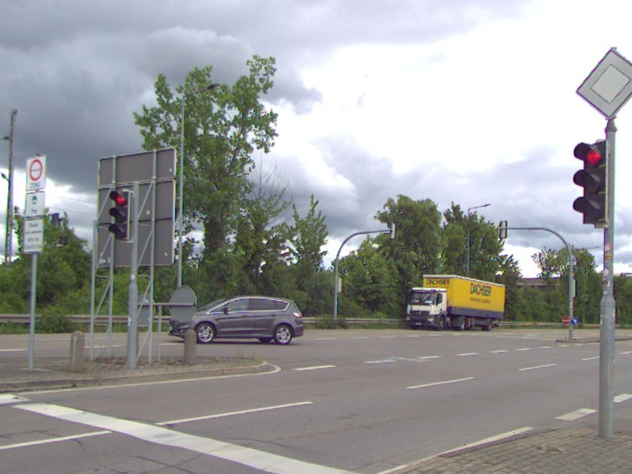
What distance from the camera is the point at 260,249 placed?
3950cm

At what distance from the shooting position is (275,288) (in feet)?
129

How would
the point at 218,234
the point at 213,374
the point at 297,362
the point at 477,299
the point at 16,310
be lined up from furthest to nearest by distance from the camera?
the point at 477,299 → the point at 218,234 → the point at 16,310 → the point at 297,362 → the point at 213,374

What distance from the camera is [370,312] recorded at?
159 ft

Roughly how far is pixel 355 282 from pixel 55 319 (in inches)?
1082

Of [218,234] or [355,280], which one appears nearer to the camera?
[218,234]

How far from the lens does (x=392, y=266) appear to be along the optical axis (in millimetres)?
52424

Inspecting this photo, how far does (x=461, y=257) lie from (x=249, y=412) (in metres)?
57.8

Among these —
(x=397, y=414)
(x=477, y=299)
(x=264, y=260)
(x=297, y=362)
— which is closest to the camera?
(x=397, y=414)

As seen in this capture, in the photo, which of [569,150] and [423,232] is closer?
[569,150]

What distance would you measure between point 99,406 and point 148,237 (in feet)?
19.8

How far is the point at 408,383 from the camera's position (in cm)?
1246

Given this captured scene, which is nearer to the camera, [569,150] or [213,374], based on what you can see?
[569,150]

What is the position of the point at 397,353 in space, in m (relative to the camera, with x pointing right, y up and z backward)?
(2.37, -3.23, -19.23)

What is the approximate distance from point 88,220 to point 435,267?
45.1 metres

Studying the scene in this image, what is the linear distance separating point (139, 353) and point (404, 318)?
3656cm

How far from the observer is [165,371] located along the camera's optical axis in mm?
12425

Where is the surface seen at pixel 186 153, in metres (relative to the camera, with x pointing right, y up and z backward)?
(-6.70, 4.09, -35.36)

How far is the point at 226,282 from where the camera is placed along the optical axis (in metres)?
36.1

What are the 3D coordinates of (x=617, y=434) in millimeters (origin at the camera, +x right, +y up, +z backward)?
(3462, -2175, -7556)

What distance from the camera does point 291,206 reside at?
4587cm

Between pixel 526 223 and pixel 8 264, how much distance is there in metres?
27.1

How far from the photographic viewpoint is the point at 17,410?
8099 mm
